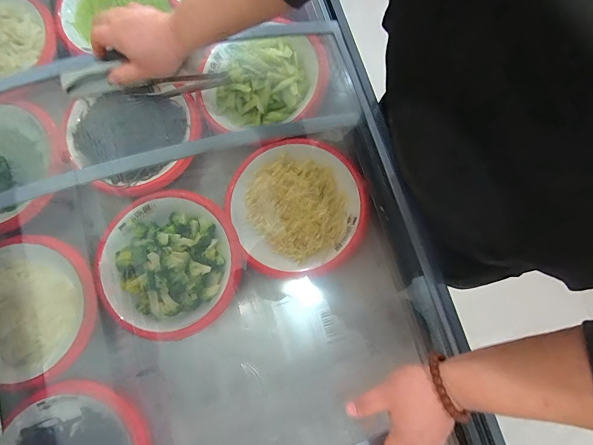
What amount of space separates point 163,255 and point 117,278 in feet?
0.38

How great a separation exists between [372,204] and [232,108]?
0.37m

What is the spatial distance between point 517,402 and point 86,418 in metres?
0.74

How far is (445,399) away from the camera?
374mm

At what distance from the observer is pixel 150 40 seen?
0.44 metres

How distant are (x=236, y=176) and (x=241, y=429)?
0.53 meters

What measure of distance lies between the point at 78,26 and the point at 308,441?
42.34 inches

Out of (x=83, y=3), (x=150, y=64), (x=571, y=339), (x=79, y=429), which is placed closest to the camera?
(x=571, y=339)

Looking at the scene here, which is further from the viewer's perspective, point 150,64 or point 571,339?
point 150,64

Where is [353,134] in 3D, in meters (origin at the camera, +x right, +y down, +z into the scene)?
(0.119, -0.184, 0.716)

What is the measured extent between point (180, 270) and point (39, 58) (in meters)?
0.61

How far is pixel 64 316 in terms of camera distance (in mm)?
693

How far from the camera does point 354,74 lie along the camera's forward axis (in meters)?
0.58

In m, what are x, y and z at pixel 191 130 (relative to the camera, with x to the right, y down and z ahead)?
(-0.229, -0.201, 0.743)

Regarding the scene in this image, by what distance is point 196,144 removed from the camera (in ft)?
1.67

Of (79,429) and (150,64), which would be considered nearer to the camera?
(150,64)

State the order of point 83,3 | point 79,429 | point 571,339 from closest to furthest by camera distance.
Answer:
point 571,339 → point 79,429 → point 83,3

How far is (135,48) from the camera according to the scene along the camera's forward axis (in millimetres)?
448

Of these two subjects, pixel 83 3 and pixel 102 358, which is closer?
pixel 102 358

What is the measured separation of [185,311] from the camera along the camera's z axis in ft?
2.23

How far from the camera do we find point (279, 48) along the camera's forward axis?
74.5 centimetres

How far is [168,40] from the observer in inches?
17.29

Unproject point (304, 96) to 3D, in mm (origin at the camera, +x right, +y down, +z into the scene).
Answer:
(17, -271, 729)
